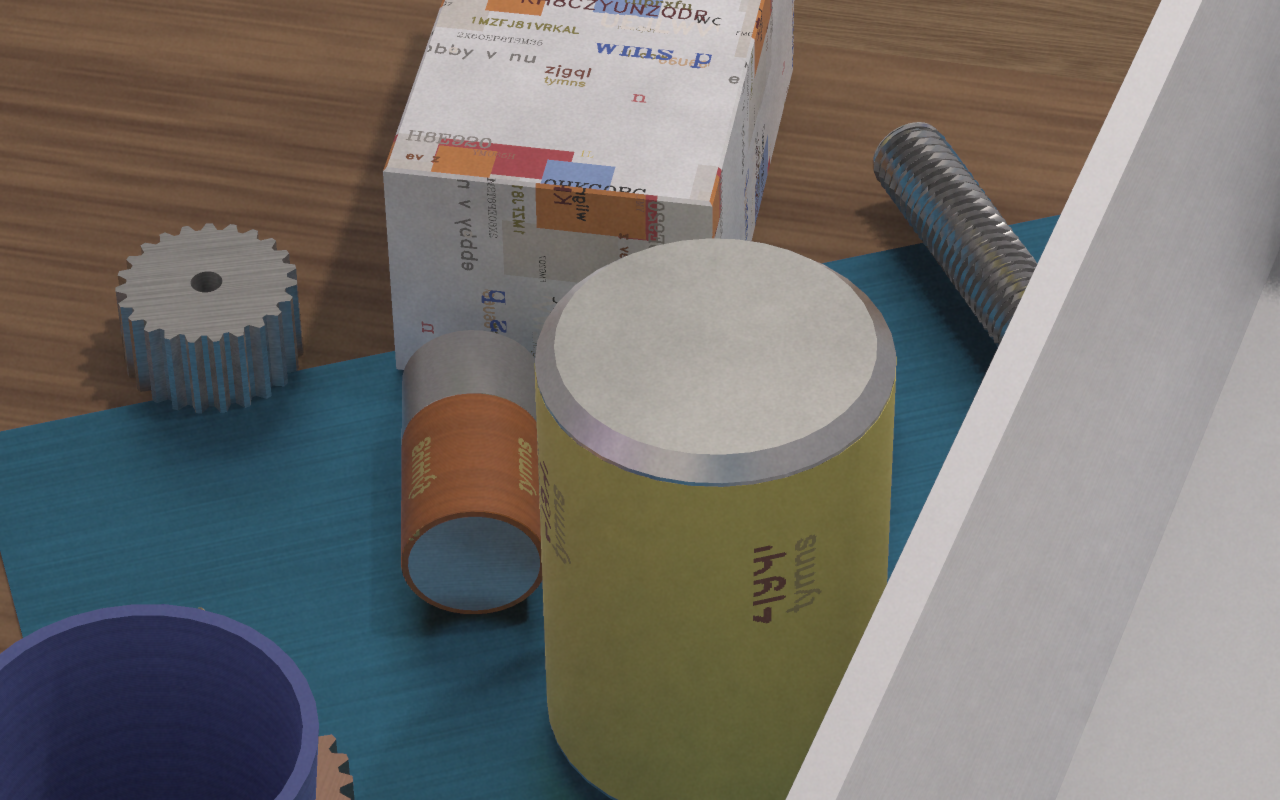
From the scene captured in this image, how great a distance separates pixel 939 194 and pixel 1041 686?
202mm

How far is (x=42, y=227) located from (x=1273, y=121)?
1.016ft

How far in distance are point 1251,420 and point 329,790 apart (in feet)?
0.808

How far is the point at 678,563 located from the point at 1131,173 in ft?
0.401

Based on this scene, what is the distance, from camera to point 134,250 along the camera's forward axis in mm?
1036

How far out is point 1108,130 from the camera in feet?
2.614

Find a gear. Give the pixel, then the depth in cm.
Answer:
[210, 318], 98.1 cm

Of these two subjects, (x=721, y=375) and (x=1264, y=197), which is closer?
(x=721, y=375)

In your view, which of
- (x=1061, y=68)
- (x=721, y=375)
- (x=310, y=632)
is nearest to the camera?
(x=721, y=375)

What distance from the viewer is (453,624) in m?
0.938

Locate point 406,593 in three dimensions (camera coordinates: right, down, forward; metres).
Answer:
(-0.053, 0.044, 0.945)

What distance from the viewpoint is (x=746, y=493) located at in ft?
2.691

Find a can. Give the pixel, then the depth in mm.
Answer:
[708, 513], 824 mm

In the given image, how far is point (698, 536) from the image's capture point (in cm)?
82.8

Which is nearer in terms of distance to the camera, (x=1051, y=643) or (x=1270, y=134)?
(x=1051, y=643)

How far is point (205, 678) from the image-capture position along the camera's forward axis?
79.4cm

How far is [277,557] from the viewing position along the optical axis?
3.130 feet

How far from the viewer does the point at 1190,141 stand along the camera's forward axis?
2.804 ft

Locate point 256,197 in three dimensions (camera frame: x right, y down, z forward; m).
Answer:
(-0.098, -0.052, 1.050)
